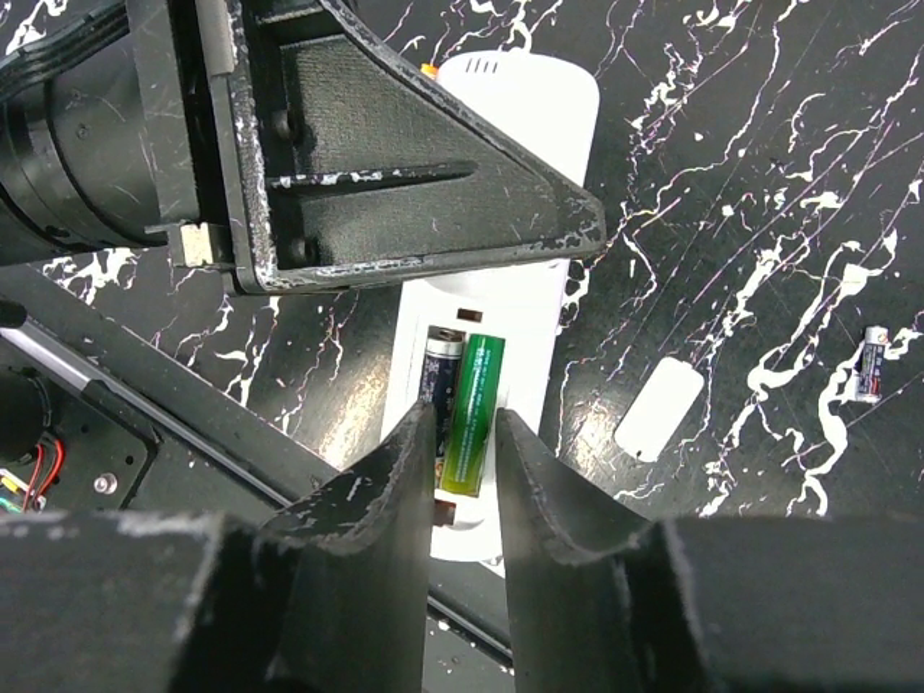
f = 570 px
does the gripper need to shift right to line up with the remote control yes
sideways offset the green battery at (475,406) vs gripper
Use centimetres. Digits only. Use signs: + is left. -0.4
What lateral correction lines the TCP up with the dark battery at (441,368) in centimetres? Digits only. Use signs: + is left. 0.5
Approach-axis distance from fingertips to the dark battery at (441,368), please. Use centimetres. Digits only. 1.3
How far ahead of the fingertips is the remote control, measured along the gripper's pointing direction in centimetres? Digits only. 5.8
